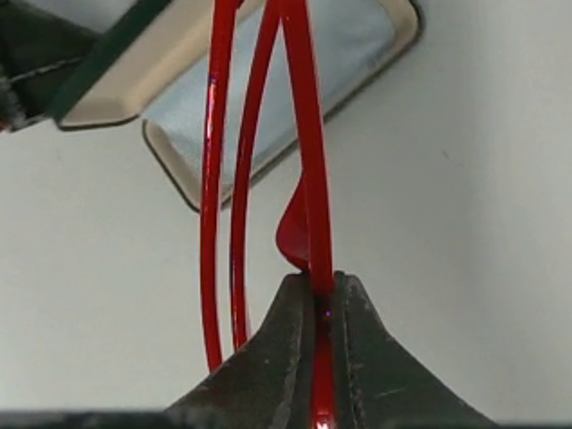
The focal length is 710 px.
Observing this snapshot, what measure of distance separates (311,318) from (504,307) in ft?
0.82

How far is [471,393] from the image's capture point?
1.167ft

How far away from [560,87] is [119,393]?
1.054ft

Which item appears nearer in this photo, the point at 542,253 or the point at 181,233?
the point at 542,253

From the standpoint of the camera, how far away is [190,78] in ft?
1.31

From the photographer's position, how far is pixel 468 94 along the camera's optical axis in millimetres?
337

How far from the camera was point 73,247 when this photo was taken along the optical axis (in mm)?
457

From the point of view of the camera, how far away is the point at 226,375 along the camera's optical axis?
0.304 ft

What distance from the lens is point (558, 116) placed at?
1.049 feet

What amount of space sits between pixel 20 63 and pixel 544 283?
28.7cm

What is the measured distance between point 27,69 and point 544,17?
0.851ft

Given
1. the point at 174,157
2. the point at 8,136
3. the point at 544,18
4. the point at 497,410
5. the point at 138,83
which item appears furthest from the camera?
the point at 8,136

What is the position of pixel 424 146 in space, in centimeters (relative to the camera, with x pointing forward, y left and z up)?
(34.9, -7.0, 3.4)

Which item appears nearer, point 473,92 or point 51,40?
point 473,92

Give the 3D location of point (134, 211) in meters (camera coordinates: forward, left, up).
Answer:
(0.432, 0.091, 0.002)

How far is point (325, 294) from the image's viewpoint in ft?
0.43

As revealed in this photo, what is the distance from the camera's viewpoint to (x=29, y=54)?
0.37 m

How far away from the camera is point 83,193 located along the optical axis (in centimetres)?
44.8

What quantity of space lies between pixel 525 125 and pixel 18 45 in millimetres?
258

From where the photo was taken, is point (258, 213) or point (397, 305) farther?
point (258, 213)

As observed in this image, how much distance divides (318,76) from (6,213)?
0.24 m

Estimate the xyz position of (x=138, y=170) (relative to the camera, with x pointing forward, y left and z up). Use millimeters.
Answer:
(428, 88, 26)

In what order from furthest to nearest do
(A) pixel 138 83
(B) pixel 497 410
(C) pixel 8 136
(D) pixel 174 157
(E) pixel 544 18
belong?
(C) pixel 8 136 → (D) pixel 174 157 → (A) pixel 138 83 → (B) pixel 497 410 → (E) pixel 544 18
